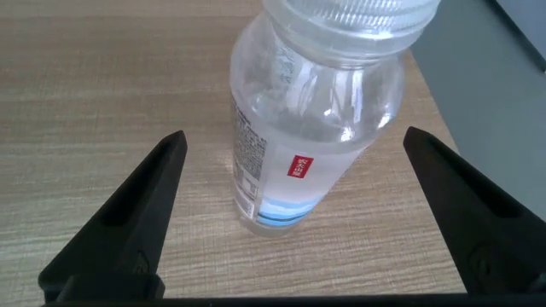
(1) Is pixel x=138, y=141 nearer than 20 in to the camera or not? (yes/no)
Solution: Yes
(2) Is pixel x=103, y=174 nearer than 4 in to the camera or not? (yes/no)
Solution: No
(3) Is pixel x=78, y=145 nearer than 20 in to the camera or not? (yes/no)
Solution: Yes
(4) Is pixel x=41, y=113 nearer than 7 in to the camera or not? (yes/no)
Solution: No
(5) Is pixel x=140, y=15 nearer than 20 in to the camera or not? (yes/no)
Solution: Yes
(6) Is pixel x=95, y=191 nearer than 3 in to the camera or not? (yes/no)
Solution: No
